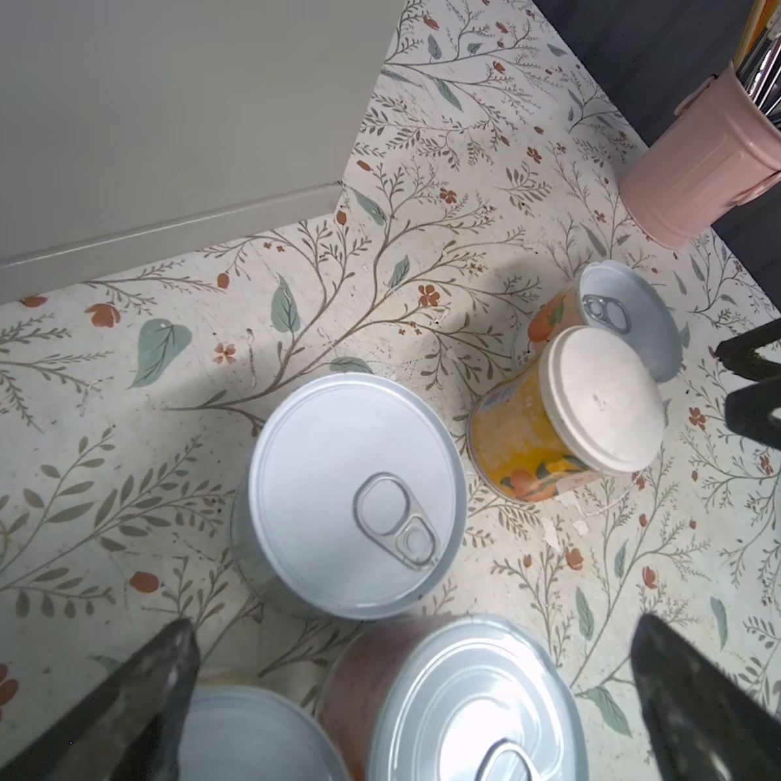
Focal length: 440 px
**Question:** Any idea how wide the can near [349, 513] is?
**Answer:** 7.4 centimeters.

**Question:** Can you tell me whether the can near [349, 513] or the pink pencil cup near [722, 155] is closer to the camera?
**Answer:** The can.

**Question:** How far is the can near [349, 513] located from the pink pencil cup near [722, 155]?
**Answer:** 41.1 centimeters.

